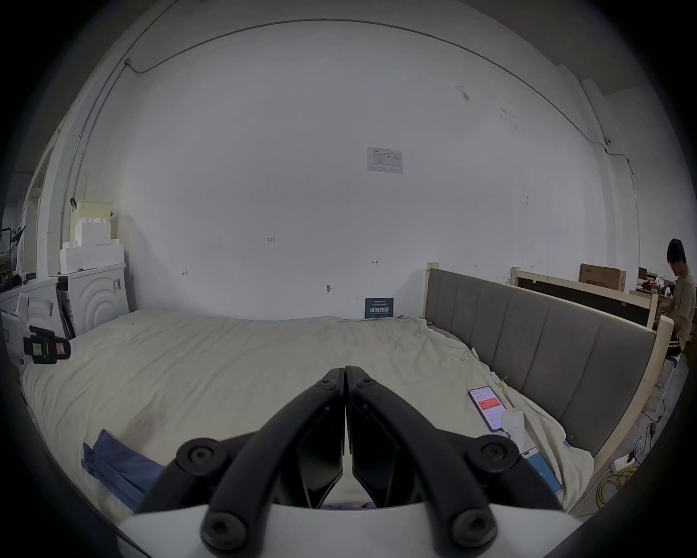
In this image, the depth of the point at (x=225, y=228) is roughly 1088 mm.
In this image, the depth of the point at (x=504, y=312) is roughly 528 mm.
In this image, the depth of the point at (x=196, y=211) is roughly 1048 mm.
In this image, the depth of the point at (x=399, y=190) is roughly 1149 mm.
In this image, the depth of the point at (x=388, y=200) is roughly 1153 mm.
